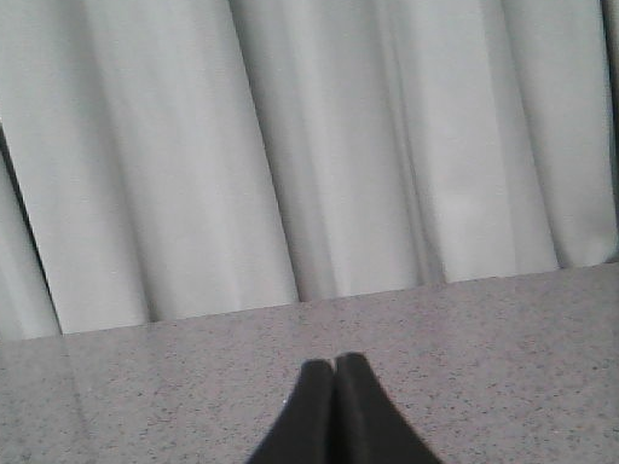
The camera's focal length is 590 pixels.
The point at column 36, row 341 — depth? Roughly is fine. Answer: 667 mm
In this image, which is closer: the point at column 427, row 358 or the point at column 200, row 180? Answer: the point at column 427, row 358
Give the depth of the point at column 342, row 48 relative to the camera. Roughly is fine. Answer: 609 mm
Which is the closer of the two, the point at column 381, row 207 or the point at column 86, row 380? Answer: the point at column 86, row 380
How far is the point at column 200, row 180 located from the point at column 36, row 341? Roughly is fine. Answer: 253 mm
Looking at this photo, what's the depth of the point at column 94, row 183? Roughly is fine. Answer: 635 mm
